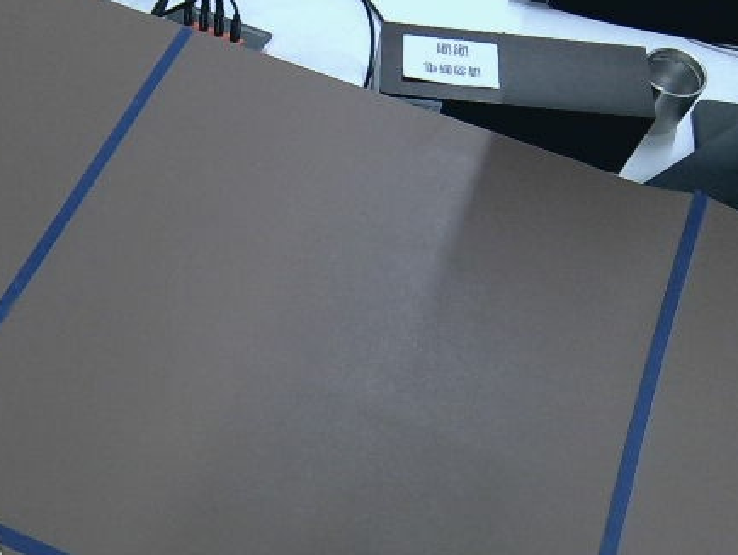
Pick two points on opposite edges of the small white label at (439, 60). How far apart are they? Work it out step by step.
Physical span ~ 7.5 cm
Endpoints: (403, 57), (497, 65)
Apparent span = sqrt((497 - 403)**2 + (65 - 57)**2) = 94 px
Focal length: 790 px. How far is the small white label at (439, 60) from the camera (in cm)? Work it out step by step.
Depth = focal length * physical span / apparent span = 790 * 7.5 / 94 = 63.0 cm
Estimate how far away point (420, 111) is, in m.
0.583
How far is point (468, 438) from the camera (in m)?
0.482
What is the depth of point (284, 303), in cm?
51.4
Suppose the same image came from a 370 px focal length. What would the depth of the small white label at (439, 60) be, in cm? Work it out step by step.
Depth = focal length * physical span / apparent span = 370 * 7.5 / 94 = 29.5 cm
